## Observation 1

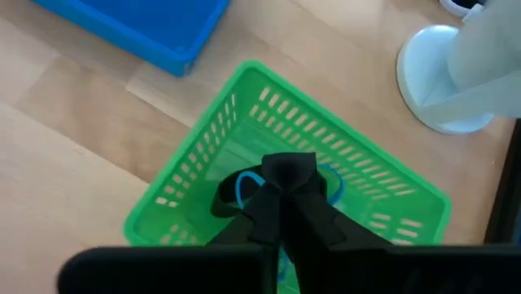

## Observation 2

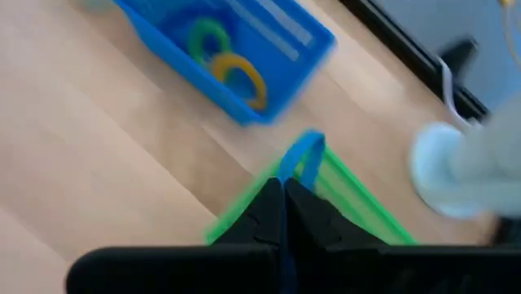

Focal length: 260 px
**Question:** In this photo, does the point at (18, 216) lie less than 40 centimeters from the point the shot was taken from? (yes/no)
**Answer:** Yes.

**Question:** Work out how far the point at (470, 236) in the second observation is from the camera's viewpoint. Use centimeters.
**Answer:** Estimated at 28.9 centimeters.

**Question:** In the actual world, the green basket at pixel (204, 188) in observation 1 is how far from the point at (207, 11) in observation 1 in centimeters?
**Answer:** Around 13.7 centimeters.

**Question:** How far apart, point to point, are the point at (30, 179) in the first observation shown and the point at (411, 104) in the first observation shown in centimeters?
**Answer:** They're about 29.0 centimeters apart.

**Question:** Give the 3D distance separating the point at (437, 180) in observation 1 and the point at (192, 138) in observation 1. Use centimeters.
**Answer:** 21.4 centimeters

